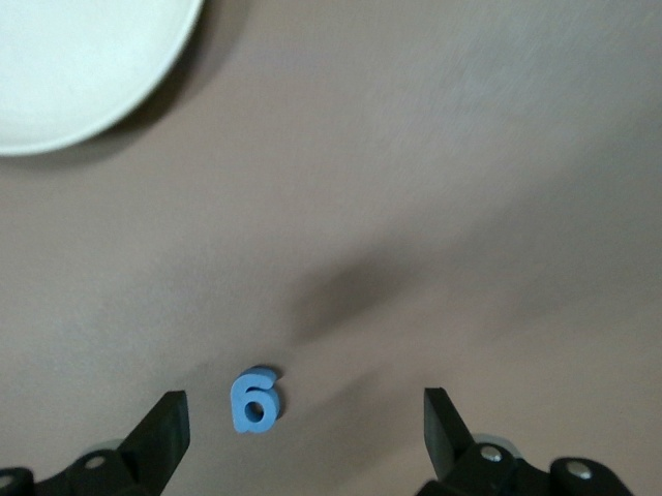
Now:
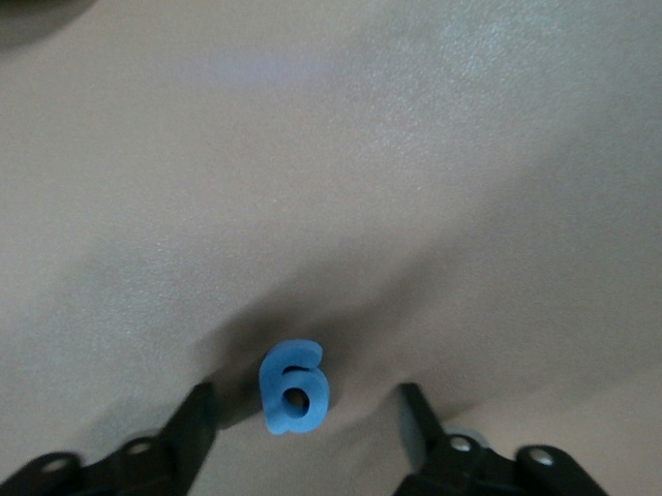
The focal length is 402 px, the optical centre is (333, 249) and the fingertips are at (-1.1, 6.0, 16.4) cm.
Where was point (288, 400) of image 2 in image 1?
[249, 409]
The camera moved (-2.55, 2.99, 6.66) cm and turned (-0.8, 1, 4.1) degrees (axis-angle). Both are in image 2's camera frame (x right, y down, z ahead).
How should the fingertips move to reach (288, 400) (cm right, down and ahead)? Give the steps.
Match in image 1: (249, 409)
Lens distortion: small
Corrected for the turn = (249, 409) rotated by (0.8, -1, -4.1) degrees = (254, 409)
Parallax in x = 254 - 288 = -34 px
Pixels from centre = 254 - 333 = -79 px
Depth = (focal length * move right - pixels from centre * move ahead) / parallax = (402 * (-2.55) - (-79) * 6.66) / (-34) = (-1025.1 - (-526.14)) / (-34) = -498.96 / (-34) = 14.7 cm
Right of the camera = (x - centre x) * depth / focal length = (288 - 333) * 14.7 / 402 = -1.6 cm
Down from the camera = (y - centre y) * depth / focal length = (400 - 249) * 14.7 / 402 = 5.5 cm
Offset = (right, down, depth) - fingertips = (-1.6, 5.5, 14.7) - (-1.1, 6.0, 16.4) = (-0.5, -0.5, -1.7) cm
Between the fingers? yes
